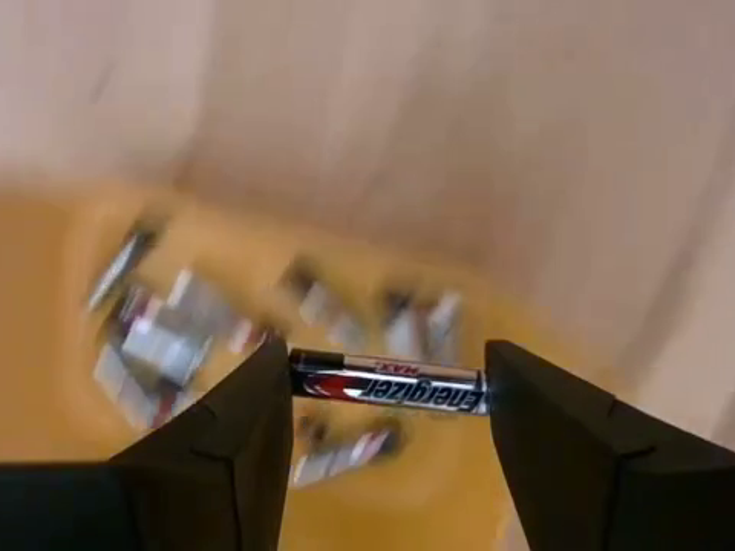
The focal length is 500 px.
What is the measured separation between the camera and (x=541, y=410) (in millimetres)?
83

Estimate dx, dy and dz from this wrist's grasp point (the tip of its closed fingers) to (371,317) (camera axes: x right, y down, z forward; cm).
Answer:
(-0.4, -0.3, 9.5)

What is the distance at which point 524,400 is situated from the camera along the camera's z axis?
8.9 centimetres

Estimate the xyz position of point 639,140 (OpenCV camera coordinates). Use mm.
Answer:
(100, -50, 187)

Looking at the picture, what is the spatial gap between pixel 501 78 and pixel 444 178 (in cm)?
4.0

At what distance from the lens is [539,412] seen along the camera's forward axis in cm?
8.4

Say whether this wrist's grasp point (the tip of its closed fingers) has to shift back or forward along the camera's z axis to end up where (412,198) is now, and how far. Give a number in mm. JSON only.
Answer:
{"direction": "forward", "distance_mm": 83}

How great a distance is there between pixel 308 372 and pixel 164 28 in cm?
14.7

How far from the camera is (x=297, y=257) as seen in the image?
199mm

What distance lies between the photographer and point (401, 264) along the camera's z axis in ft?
0.66

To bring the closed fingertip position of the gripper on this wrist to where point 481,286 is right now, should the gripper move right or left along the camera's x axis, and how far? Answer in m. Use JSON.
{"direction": "right", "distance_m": 0.040}

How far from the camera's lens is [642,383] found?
0.701 feet

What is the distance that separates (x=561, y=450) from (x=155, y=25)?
187 mm

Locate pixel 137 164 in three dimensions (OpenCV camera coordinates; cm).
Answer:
(-9.0, -4.3, 19.0)

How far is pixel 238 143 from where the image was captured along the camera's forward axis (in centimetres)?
18.8

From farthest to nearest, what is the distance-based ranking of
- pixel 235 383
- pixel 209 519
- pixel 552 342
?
pixel 552 342
pixel 235 383
pixel 209 519

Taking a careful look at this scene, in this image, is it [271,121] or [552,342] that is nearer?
[271,121]

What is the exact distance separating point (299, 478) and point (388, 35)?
0.599 feet

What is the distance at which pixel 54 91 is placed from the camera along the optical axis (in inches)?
7.19

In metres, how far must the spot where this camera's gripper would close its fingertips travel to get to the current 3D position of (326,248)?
0.10

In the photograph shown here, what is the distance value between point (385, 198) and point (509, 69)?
6.4 centimetres

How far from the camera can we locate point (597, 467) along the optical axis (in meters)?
0.07

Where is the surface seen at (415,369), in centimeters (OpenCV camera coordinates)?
(1.0, 2.0, 10.5)

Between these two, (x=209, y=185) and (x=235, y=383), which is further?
(x=209, y=185)

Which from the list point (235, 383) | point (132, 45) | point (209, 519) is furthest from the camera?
point (132, 45)

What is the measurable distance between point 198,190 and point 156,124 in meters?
0.03

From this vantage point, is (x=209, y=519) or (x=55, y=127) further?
(x=55, y=127)
